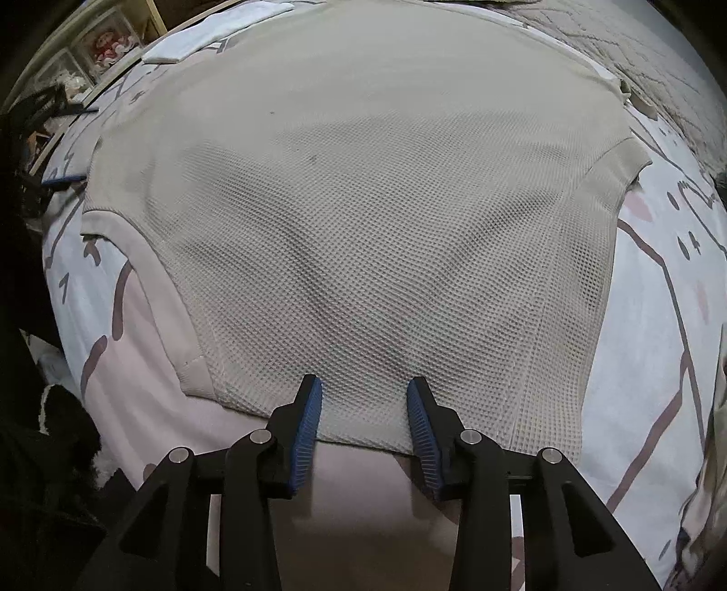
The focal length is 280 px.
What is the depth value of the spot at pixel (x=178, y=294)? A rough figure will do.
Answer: around 12 cm
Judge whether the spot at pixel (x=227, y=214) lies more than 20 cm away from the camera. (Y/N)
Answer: N
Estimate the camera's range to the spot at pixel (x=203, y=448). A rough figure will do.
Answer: around 10 cm
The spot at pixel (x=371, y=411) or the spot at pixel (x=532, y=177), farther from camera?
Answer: the spot at pixel (x=532, y=177)
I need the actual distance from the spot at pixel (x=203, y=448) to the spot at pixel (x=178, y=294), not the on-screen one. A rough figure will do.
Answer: around 8 cm
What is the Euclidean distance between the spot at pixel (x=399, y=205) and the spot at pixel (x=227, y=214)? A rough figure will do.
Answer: around 9 cm
